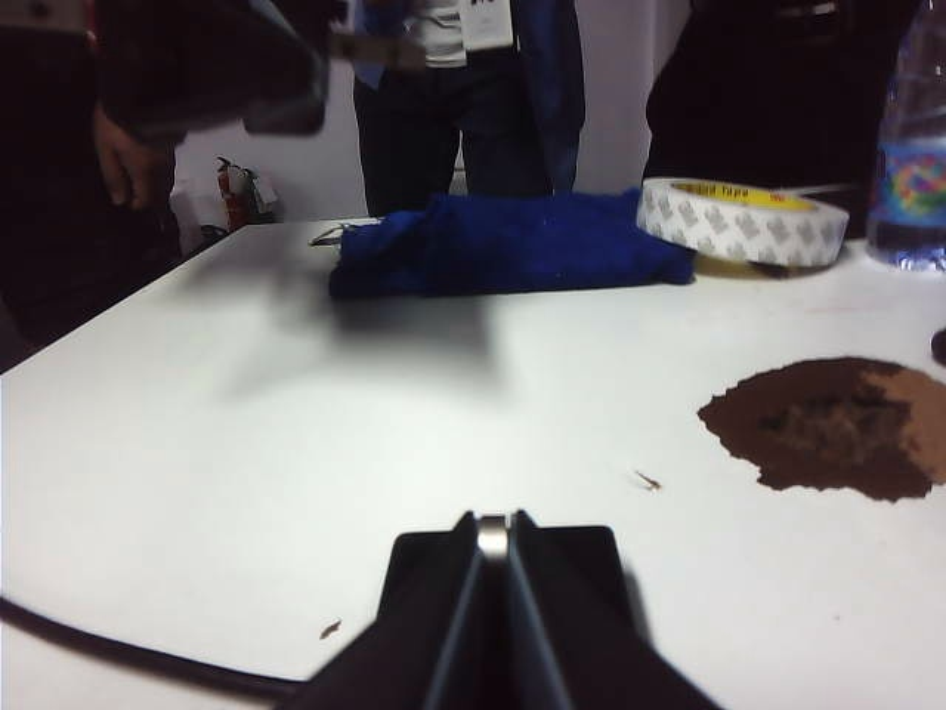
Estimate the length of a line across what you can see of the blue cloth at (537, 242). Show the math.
Actual size ≈ 20.3 cm
Endpoints: (342, 248), (655, 239)
Size in the image = √((655 − 342)² + (248 − 239)²) = 313 px
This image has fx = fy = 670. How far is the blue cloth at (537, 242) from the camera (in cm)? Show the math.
Distance from the camera = focal length × actual size / size in the image = 670 × 20.3 / 313 = 43.5 cm
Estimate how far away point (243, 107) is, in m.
0.186
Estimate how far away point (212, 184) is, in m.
2.770
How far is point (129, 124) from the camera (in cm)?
20.9
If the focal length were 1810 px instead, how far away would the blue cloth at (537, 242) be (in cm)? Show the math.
Distance from the camera = focal length × actual size / size in the image = 1810 × 20.3 / 313 = 117.4 cm
